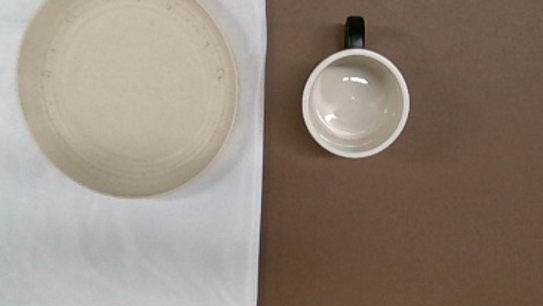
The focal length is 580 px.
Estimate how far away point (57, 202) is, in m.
0.63
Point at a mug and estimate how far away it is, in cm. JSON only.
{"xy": [356, 103], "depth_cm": 58.5}
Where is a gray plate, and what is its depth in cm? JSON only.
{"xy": [126, 82], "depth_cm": 59.3}
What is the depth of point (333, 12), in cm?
57.5
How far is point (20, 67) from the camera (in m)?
0.58
